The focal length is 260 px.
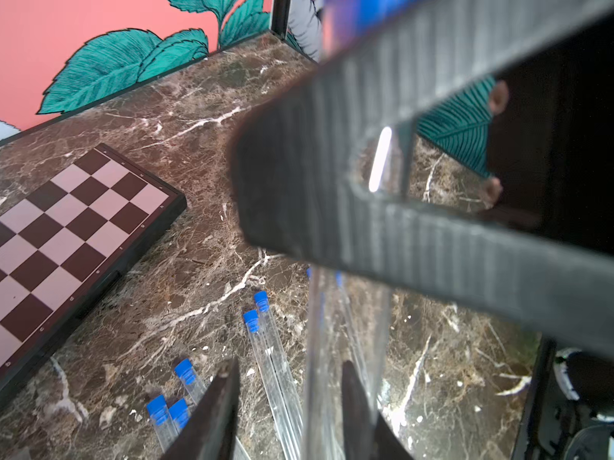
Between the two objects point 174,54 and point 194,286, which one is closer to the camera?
point 194,286

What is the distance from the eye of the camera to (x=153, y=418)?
230 mm

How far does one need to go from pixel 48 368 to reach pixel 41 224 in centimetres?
14.5

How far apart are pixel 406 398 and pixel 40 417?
1.189 ft

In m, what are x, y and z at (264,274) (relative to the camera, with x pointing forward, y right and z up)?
(0.329, -0.055, -0.053)

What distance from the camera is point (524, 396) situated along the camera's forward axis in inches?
13.27

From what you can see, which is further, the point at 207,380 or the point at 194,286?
the point at 194,286

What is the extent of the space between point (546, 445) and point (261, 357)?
0.319m

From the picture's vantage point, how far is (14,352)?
0.687 ft

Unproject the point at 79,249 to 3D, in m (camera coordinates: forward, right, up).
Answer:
(0.261, -0.251, -0.020)

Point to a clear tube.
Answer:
[334, 319]

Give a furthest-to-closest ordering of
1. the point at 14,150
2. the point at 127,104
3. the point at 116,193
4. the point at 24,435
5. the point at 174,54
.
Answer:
1. the point at 174,54
2. the point at 127,104
3. the point at 14,150
4. the point at 116,193
5. the point at 24,435

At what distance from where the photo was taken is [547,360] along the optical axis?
0.361m

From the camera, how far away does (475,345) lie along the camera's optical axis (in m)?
0.353

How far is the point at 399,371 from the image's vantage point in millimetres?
316

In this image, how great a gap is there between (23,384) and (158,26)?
0.518 m

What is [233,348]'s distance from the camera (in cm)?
28.2

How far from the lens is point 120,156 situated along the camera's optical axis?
1.072 feet
